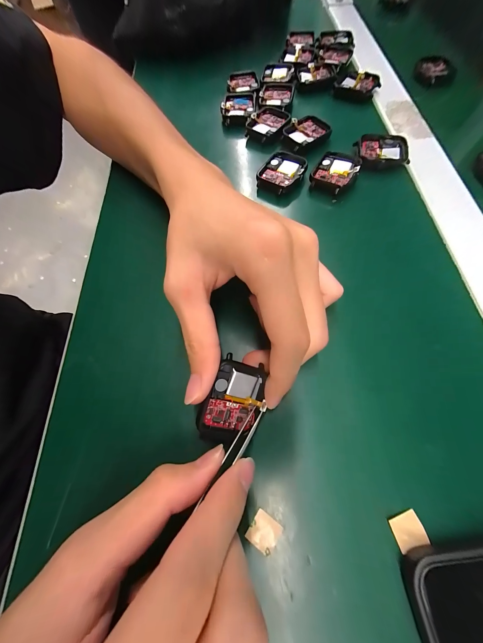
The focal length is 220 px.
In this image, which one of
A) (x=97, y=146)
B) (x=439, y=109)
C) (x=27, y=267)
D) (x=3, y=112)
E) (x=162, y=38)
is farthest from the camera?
(x=27, y=267)

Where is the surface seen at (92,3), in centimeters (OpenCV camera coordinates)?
(-38.5, -82.4, 56.6)

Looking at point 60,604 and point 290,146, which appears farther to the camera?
point 290,146

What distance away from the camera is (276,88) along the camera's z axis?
0.840 ft

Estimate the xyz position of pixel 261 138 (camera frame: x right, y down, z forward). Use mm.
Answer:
(21, -189, 227)

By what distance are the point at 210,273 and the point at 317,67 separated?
0.332 meters

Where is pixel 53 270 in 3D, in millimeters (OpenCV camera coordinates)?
(-959, -262, 1117)

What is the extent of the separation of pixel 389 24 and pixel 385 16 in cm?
1.6

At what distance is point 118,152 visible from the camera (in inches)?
8.05

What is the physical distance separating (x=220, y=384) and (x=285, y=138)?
0.248 meters

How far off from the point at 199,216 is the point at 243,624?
0.524 feet

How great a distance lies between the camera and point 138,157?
0.175 metres

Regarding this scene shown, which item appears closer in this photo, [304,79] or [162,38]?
[304,79]

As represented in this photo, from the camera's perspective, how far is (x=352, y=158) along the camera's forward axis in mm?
200

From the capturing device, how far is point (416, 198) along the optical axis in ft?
0.639

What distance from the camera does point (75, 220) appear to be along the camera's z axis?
52.09 inches

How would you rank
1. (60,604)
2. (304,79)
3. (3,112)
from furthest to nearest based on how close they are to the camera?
(304,79), (3,112), (60,604)

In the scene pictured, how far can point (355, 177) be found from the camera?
19.3 centimetres

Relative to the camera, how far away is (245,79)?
0.883 feet

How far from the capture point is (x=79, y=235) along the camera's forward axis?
136.5 cm

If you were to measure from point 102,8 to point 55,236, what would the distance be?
115.1cm

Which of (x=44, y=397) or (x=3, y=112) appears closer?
(x=3, y=112)

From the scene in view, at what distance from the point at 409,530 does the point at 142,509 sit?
133 mm
